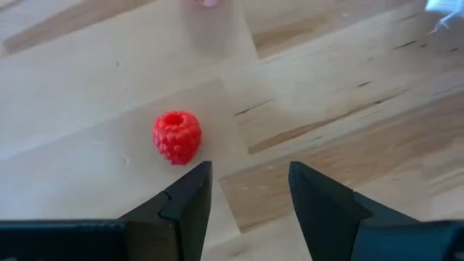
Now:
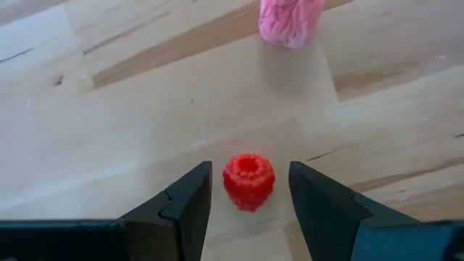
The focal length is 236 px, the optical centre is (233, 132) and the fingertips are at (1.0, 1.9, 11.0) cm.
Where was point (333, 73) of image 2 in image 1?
[252, 31]
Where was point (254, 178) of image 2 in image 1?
[178, 130]
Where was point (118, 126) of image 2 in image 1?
[43, 93]
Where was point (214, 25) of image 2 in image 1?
out of view
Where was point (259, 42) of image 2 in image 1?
[178, 2]
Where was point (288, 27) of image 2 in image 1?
out of view
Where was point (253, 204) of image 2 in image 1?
[182, 157]
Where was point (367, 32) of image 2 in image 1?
out of view
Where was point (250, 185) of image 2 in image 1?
[174, 136]
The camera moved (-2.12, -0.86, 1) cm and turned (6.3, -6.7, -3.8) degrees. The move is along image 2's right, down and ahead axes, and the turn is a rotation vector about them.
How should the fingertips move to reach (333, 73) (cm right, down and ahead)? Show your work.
Same point in image 1: (252, 31)
Lens distortion: small
Without the rotation = (252, 31) rotated by (-6.3, 6.7, 3.8) degrees = (285, 61)
Disparity in x = 285 - 333 = -48 px
Pixels from centre = 285 - 233 = 52 px
Depth = (focal length · move right - pixels from centre · move ahead) / disparity = (236 · (-2.12) - 52 · 1) / (-48) = (-500.32 - 52) / (-48) = -552.32 / (-48) = 11.5 cm
Right of the camera = (x - centre x) · depth / focal length = (333 - 233) · 11.5 / 236 = 4.9 cm
Down from the camera = (y - centre y) · depth / focal length = (73 - 132) · 11.5 / 236 = -2.9 cm
From the fingertips = (right, down, depth) - fingertips = (4.9, -2.9, 11.5) - (1.0, 1.9, 11.0) = (3.9, -4.8, 0.5) cm
Would the fingertips close on that exact spot? no
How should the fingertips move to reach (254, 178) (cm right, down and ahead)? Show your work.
Same point in image 1: (178, 130)
Lens distortion: small
Without the rotation = (178, 130) rotated by (-6.3, 6.7, 3.8) degrees = (206, 153)
Disparity in x = 206 - 254 = -48 px
Pixels from centre = 206 - 233 = -27 px
Depth = (focal length · move right - pixels from centre · move ahead) / disparity = (236 · (-2.12) - (-27) · 1) / (-48) = (-500.32 - (-27)) / (-48) = -473.32 / (-48) = 9.9 cm
Right of the camera = (x - centre x) · depth / focal length = (254 - 233) · 9.9 / 236 = 0.9 cm
Down from the camera = (y - centre y) · depth / focal length = (178 - 132) · 9.9 / 236 = 1.9 cm
From the fingertips = (right, down, depth) - fingertips = (0.9, 1.9, 9.9) - (1.0, 1.9, 11.0) = (-0.1, 0.0, -1.1) cm
Would the fingertips close on that exact spot? yes
